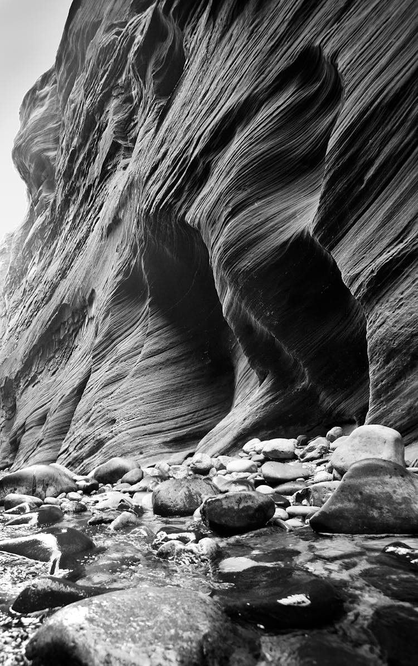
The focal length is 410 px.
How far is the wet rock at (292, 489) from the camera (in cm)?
377.9
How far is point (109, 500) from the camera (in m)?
4.535
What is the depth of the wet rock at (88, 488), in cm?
584.8
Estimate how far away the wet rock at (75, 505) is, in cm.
448.0
